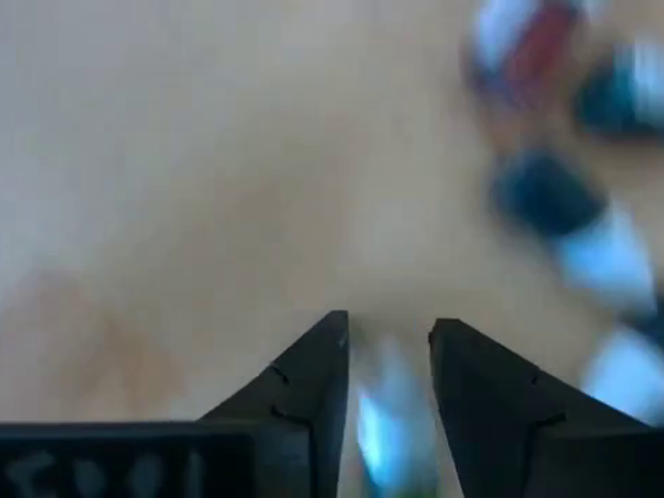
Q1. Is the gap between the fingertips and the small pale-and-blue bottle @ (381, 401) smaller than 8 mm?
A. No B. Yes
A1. A. No

